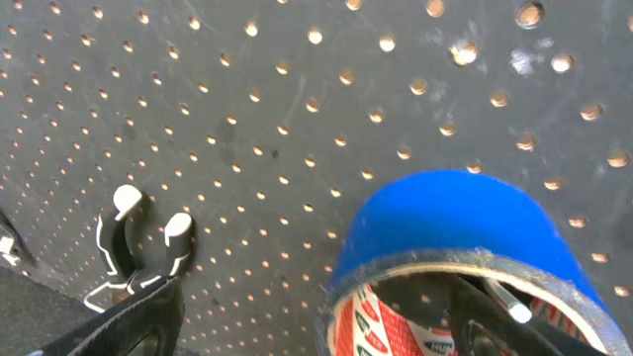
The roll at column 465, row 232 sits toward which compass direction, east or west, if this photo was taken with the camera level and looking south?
West
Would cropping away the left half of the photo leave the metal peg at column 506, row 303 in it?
Yes
